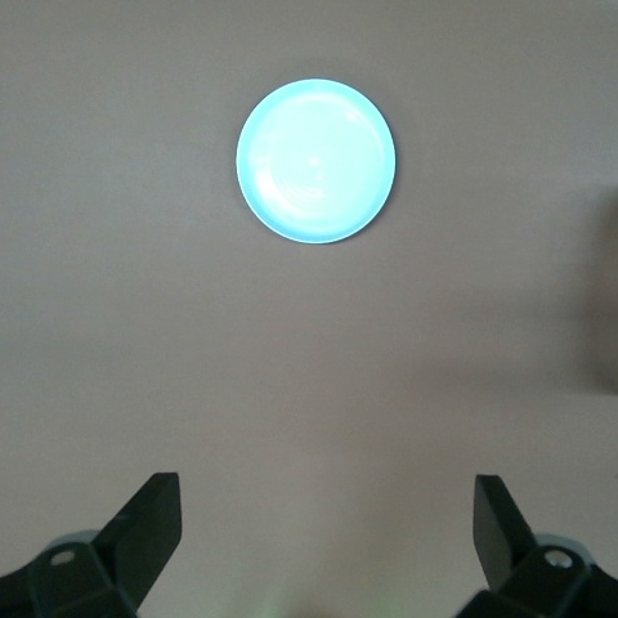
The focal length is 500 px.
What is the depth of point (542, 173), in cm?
58.7
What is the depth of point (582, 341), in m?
0.617
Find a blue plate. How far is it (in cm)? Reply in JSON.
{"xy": [317, 160], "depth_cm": 58.4}
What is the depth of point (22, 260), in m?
0.624
